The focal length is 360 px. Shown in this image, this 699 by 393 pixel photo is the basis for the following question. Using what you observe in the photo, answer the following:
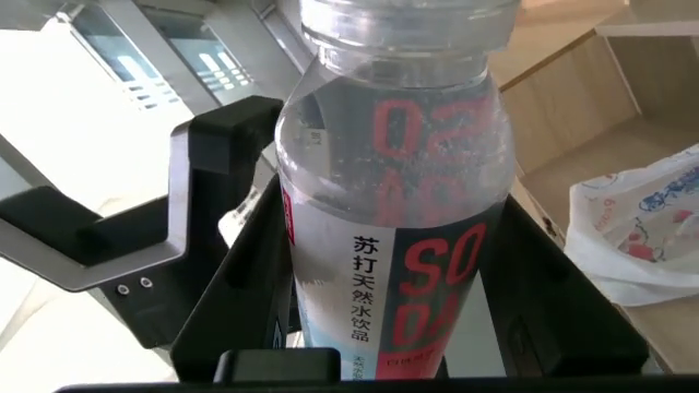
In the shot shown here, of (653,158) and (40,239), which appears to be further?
(653,158)

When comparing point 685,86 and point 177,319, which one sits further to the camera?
point 685,86

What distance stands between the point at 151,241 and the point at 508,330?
20.5 centimetres

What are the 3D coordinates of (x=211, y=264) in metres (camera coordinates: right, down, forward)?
(-0.087, 0.043, 0.227)

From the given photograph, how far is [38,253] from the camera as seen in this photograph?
0.697ft

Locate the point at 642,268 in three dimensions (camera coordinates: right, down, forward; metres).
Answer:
(0.433, 0.104, 0.516)

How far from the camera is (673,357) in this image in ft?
1.478

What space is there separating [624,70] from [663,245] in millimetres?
503

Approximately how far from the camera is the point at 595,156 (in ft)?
2.914

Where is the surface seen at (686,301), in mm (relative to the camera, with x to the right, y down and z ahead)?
(471, 146, 490)

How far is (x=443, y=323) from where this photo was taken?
106 mm

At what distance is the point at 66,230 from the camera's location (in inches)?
8.95

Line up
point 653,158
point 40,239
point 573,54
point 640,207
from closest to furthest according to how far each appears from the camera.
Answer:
point 40,239 < point 640,207 < point 653,158 < point 573,54

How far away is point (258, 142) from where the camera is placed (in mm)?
191

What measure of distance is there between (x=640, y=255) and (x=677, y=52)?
0.562m

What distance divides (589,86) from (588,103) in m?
0.041

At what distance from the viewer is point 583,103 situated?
916mm

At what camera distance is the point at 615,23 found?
787 mm

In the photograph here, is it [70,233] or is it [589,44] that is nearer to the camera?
[70,233]

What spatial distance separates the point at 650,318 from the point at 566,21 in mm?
960

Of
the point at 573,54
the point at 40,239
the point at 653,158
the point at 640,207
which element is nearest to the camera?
the point at 40,239

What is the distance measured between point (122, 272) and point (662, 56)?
1.131 meters

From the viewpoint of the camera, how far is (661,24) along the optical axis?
0.624 meters
